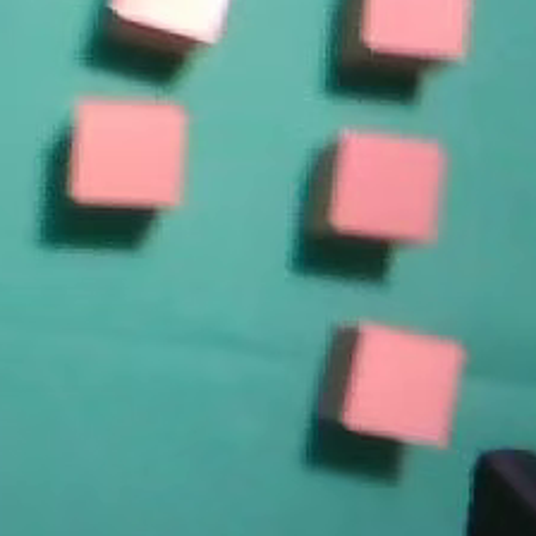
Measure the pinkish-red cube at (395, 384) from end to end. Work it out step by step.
True size ≈ 3.5 cm
Edge pixels: (330, 372), (454, 395)
Size in pixels = sqrt((454 - 330)^2 + (395 - 372)^2) = 126 px
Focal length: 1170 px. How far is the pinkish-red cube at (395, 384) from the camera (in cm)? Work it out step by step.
Distance from the camera = focal length * true size / size in pixels = 1170 * 3.5 / 126 = 32.5 cm
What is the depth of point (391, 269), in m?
0.37
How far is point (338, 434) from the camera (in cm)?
35.7
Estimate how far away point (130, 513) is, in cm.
34.8
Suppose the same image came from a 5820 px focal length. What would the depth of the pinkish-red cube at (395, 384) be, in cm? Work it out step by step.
Distance from the camera = focal length * true size / size in pixels = 5820 * 3.5 / 126 = 161.7 cm
